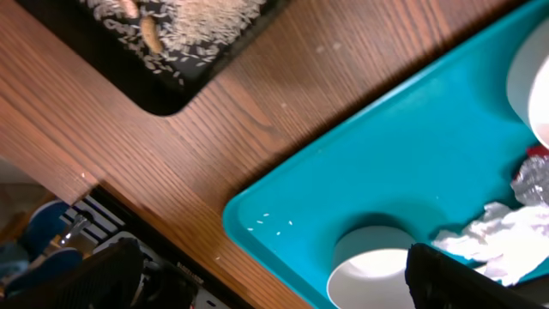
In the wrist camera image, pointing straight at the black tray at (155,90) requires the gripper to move up.
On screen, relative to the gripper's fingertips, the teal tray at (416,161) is higher.
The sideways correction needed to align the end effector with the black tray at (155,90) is 10.3 centimeters left.
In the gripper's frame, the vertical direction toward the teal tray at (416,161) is down.
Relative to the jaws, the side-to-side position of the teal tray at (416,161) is 13.7 centimeters right.
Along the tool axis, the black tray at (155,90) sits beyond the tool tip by 16.9 centimeters.
